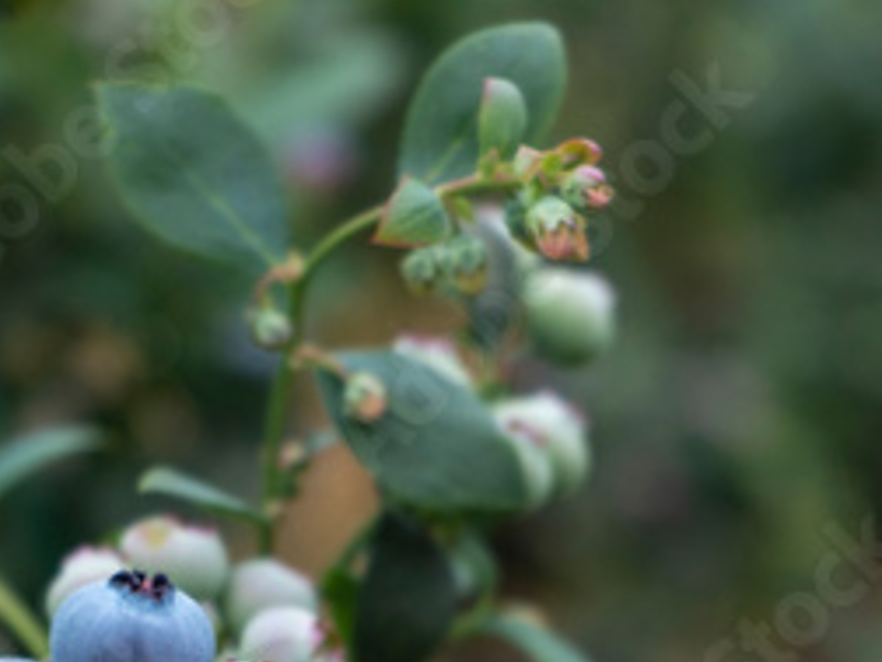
From where the picture was taken, the green stem @ (x=288, y=366) is about 27.1 cm away.
Between the surface at (x=554, y=313) and the surface at (x=544, y=197), the one lying at greater depth is the surface at (x=554, y=313).
The surface at (x=152, y=173) is at a depth of 27.0 cm.
From the viewpoint of this photo, the surface at (x=232, y=593) is 26.5 cm away.
In the real scene, the green stem @ (x=288, y=366) and the surface at (x=554, y=313) are separated by 3.6 cm, point to point.
